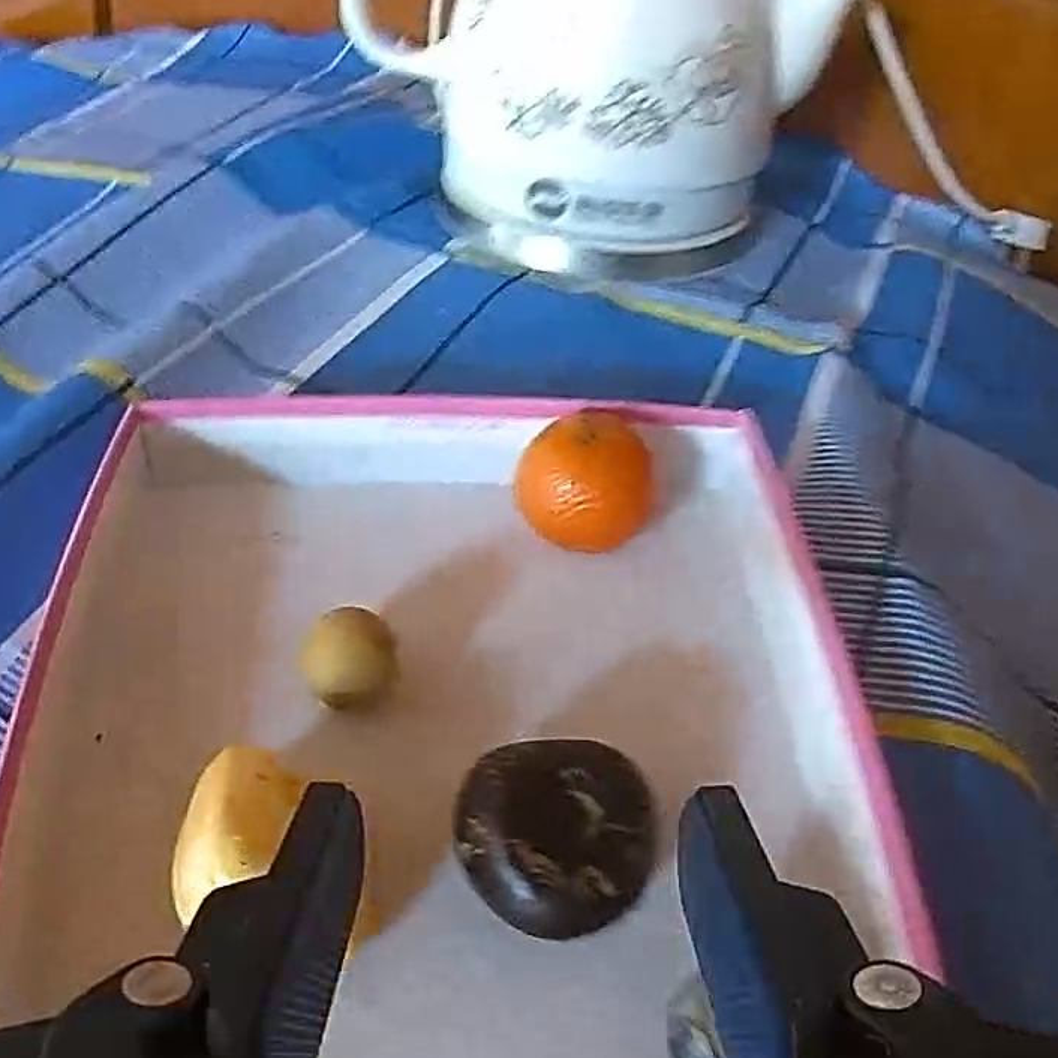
**To crop this photo so the small tan fruit @ [352, 654] stays in but the orange @ [585, 477] is cut off, which side should I trim from, right or left?**
Right

**If detections are sorted by top-left-origin y in ascending order, which comes first, the small tan fruit @ [352, 654] or the orange @ [585, 477]?**
The orange

**Is it wrong to say the orange @ [585, 477] isn't to the left of the small tan fruit @ [352, 654]?**
No

